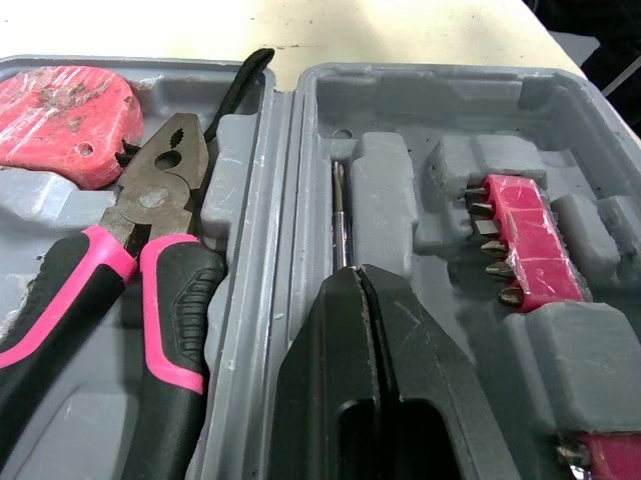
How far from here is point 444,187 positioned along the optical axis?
0.127m

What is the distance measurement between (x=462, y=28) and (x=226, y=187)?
183mm

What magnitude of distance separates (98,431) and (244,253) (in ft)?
0.170

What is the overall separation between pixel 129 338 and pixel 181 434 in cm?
3.6

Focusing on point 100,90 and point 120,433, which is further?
point 100,90

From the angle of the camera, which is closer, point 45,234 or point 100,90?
point 45,234

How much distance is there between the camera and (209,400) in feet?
0.275

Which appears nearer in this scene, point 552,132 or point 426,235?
point 426,235

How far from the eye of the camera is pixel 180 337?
0.300ft

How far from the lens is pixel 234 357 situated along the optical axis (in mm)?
88

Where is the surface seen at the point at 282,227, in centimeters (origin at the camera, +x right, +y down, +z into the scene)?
(-1.1, -0.4, 11.2)

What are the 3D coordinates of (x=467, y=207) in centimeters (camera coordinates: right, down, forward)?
(4.6, -1.1, 12.4)

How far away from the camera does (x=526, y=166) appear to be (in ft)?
0.414

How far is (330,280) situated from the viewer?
92 millimetres

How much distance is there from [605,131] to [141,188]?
0.157 meters

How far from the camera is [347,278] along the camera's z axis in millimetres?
92

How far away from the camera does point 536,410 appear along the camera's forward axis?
3.38 inches

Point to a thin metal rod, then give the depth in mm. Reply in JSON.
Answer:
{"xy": [341, 215], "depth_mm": 121}
